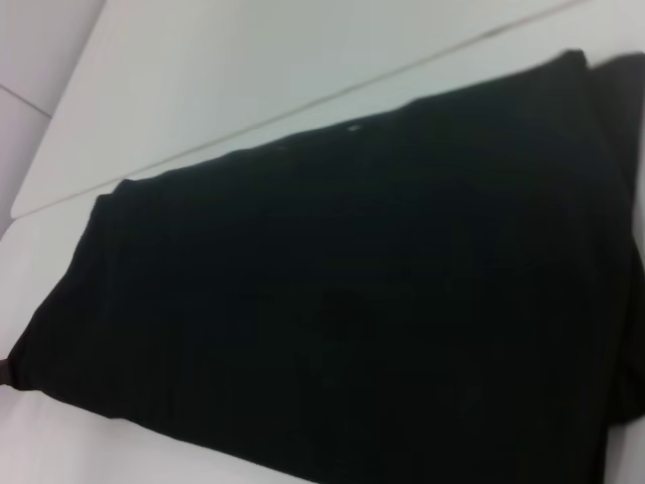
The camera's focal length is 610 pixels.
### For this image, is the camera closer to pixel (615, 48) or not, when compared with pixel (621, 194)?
Nope.

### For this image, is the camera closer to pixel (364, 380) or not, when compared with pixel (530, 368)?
Nope.

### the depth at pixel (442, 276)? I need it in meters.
0.305 m.

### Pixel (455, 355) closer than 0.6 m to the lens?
Yep.

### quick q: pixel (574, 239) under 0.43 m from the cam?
Yep.

